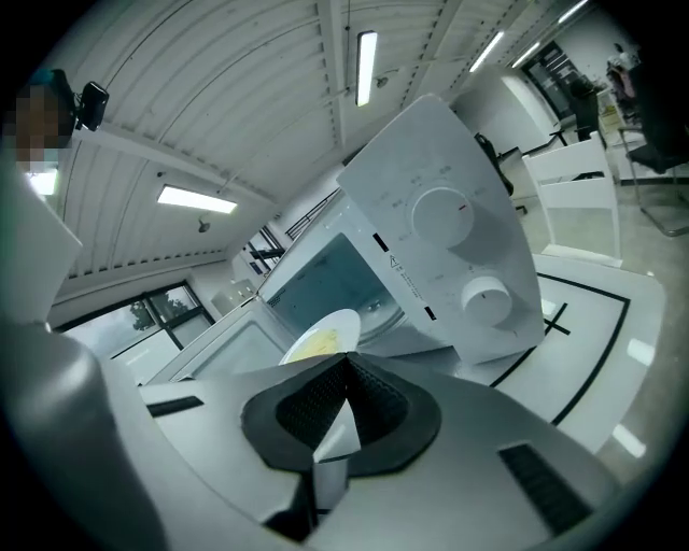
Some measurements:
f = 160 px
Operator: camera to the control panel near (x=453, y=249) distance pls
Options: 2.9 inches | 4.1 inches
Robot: 4.1 inches
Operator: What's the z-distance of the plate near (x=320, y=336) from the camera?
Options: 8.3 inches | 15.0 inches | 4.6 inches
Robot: 8.3 inches
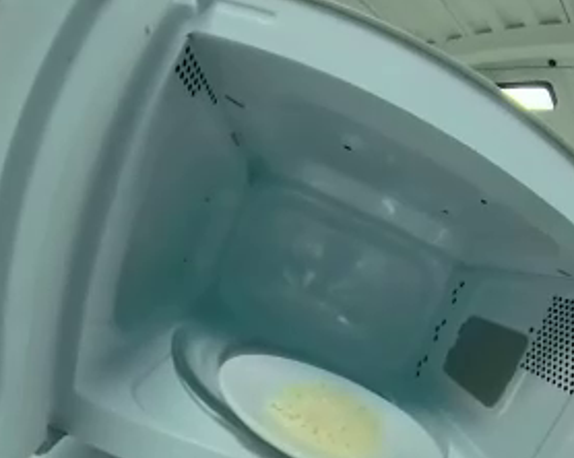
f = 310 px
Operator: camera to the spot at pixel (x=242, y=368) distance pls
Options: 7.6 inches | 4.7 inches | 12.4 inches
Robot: 7.6 inches
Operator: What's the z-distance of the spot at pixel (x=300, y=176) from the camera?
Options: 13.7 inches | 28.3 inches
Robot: 13.7 inches
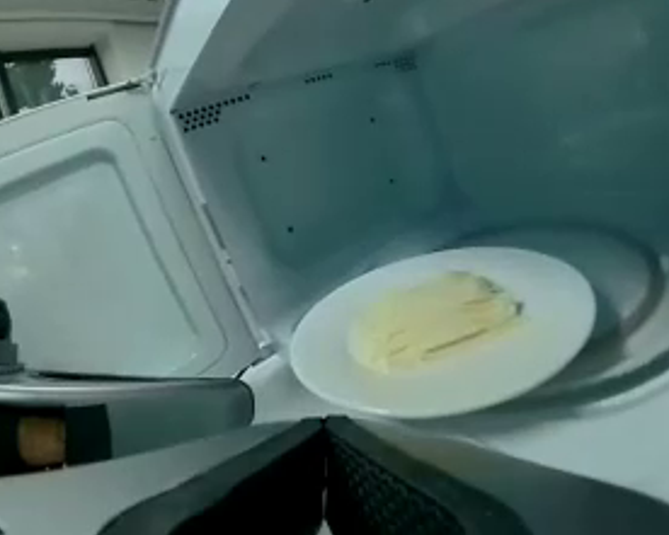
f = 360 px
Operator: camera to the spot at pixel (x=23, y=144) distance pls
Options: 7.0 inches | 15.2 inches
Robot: 7.0 inches
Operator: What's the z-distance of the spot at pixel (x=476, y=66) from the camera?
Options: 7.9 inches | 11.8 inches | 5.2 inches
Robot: 11.8 inches
